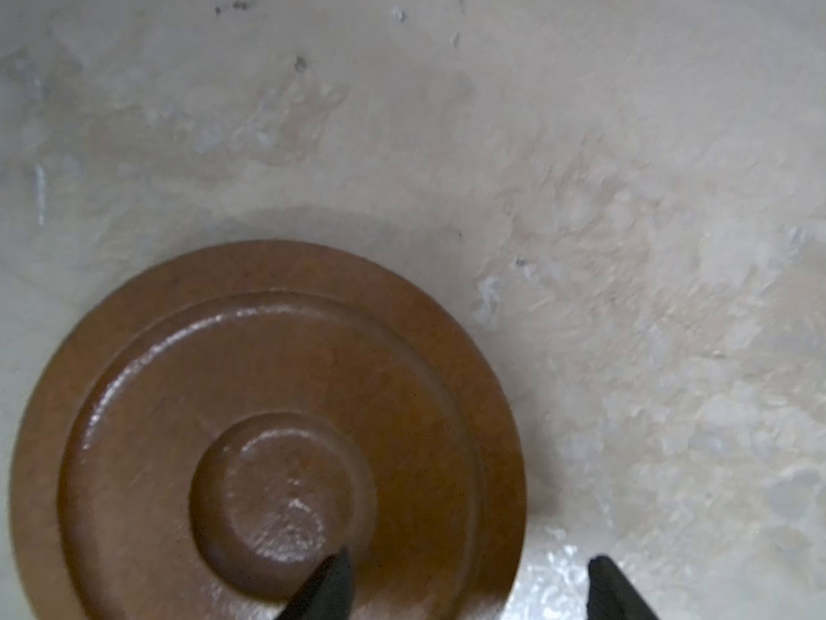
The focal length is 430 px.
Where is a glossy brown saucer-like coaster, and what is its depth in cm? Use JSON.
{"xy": [269, 409], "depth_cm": 9.6}
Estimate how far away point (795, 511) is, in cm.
11.4
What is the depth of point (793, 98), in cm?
10.5
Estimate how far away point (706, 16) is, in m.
0.102
